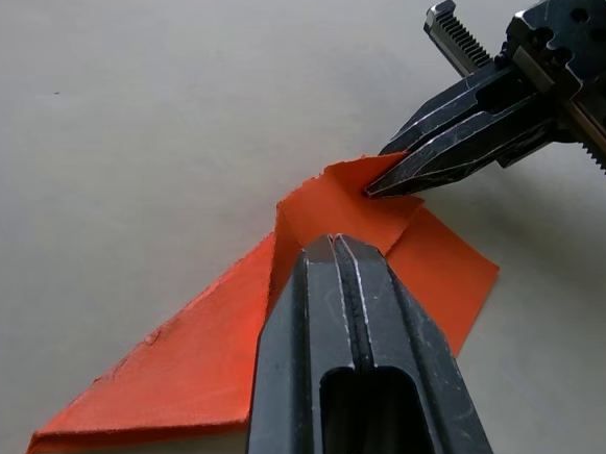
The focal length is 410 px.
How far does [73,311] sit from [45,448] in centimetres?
3.5

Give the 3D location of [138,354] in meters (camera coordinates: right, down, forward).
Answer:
(-0.046, 0.035, 0.113)

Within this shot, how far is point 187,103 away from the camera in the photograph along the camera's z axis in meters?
0.18

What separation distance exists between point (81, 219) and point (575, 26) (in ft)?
0.59

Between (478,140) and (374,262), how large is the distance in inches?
3.99

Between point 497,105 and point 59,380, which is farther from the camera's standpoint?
point 497,105

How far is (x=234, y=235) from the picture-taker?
0.484 feet

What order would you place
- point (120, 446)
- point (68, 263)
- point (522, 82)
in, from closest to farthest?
point (120, 446), point (68, 263), point (522, 82)

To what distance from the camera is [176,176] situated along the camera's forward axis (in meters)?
0.16

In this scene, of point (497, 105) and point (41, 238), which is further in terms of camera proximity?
point (497, 105)

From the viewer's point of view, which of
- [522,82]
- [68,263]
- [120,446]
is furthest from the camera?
[522,82]

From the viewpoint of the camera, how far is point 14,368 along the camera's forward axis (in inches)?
4.08

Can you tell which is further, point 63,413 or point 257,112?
point 257,112

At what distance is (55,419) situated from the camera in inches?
3.82

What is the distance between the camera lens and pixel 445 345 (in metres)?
0.07

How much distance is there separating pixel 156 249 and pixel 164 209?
0.02 m

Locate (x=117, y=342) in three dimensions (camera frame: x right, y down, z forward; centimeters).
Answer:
(-5.2, 3.2, 11.5)

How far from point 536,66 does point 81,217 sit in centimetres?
16.7

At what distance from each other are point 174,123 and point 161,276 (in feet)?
0.23

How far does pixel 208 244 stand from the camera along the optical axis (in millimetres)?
143

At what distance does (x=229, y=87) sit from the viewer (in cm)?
19.4

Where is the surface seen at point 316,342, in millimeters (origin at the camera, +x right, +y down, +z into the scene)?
(2, 17, 61)

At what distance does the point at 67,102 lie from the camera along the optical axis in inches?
6.29
